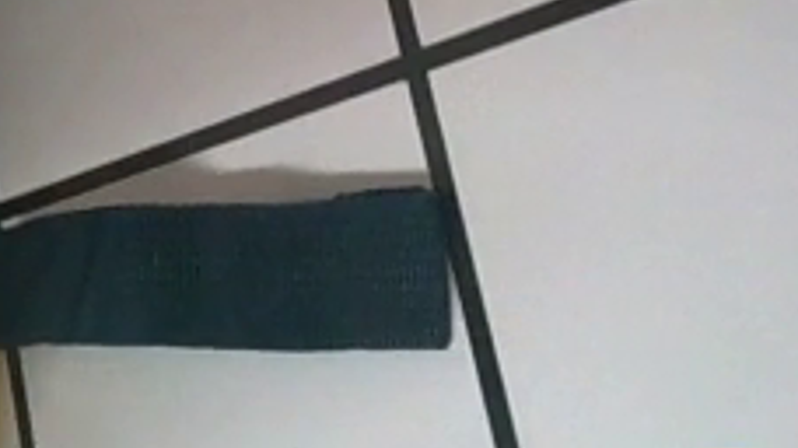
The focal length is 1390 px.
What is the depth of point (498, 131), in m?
0.21
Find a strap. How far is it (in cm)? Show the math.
Pixel: (341, 274)
Opposite edges: (123, 207), (127, 344)
Size in the image = √((127 − 123)² + (344 − 207)²) = 137 px
Physical size ≈ 2.4 cm
Depth = focal length × physical size ÷ size in the image = 1390 × 2.4 ÷ 137 = 24.4 cm
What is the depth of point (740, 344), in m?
0.19
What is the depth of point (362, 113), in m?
0.23
